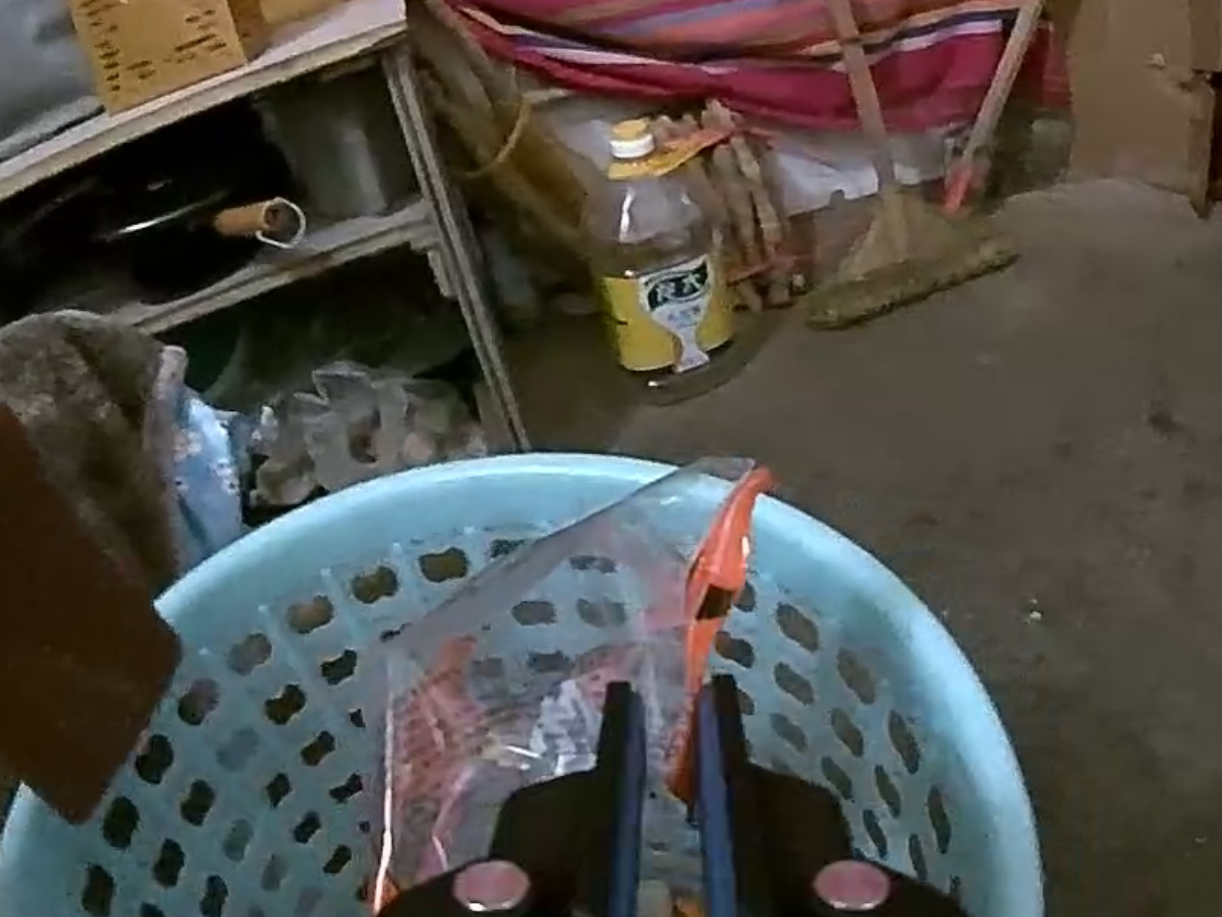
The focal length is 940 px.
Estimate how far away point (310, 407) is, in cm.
99.2
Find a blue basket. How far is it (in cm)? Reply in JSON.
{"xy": [234, 825], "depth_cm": 26.6}
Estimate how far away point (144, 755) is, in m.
0.240
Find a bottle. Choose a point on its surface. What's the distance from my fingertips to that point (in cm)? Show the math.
Where the fingertips would meet: pixel (672, 719), depth ≈ 12.9 cm
Bottle: pixel (664, 283), depth ≈ 107.0 cm
Forward = object depth - fingertip depth = 107.0 - 12.9 = 94.1 cm
Right of the fingertips ≈ -0.2 cm
Down from the fingertips ≈ -24.3 cm
Distance = sqrt(forward^2 + right^2 + down^2) = sqrt(94.1^2 + (-0.2)^2 + (-24.3)^2) = 97.2 cm
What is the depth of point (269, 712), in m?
0.281
